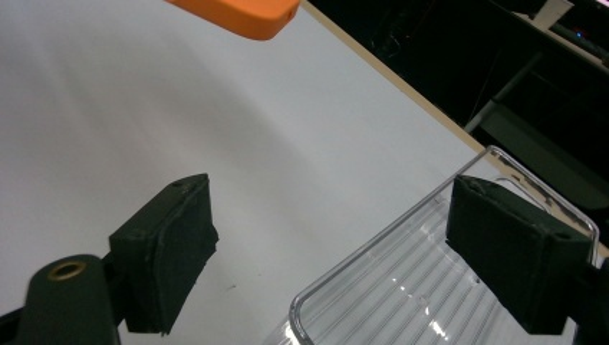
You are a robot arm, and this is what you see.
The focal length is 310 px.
Q: Need depth of the spot at pixel 354,308 from the camera. Use metres. Format: JSON
A: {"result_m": 0.20}
Q: in the picture how much farther away the spot at pixel 408,124 is than the spot at pixel 66,147
Use metres. Format: JSON
A: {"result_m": 0.20}
Q: Distance of the spot at pixel 421,163 relative to the spot at pixel 66,147? Use metres. Format: JSON
A: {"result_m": 0.32}
Q: between the spot at pixel 451,285 and the spot at pixel 99,30 which is further from camera
Format: JSON
A: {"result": "spot at pixel 99,30"}
Q: Can you tell how far the spot at pixel 356,222 is from the camera? Use metres. Format: JSON
A: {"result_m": 0.25}
